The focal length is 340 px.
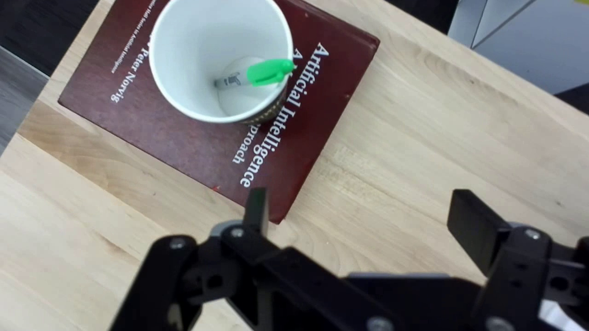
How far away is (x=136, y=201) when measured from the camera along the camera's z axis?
0.352m

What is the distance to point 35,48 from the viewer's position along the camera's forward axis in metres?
1.262

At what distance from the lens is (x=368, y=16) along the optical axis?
34.8 centimetres

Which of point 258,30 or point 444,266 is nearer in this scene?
point 258,30

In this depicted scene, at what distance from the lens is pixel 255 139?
0.311 meters

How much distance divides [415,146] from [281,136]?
136 mm

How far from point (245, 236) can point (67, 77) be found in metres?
0.354

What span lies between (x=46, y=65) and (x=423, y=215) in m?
1.469

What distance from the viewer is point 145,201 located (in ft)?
1.153

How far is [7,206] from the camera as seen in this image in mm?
358

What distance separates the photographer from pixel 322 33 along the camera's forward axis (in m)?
0.310

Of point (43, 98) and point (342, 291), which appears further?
point (43, 98)

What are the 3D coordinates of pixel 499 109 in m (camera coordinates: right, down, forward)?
(0.201, -0.057, 0.337)

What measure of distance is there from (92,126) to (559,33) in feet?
2.886

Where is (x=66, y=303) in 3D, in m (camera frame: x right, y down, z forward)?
(-0.240, 0.143, 0.352)

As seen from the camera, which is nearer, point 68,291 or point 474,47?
point 68,291

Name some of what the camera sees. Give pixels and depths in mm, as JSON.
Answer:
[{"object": "green pen", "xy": [267, 73], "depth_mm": 198}]

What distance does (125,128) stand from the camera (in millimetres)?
316
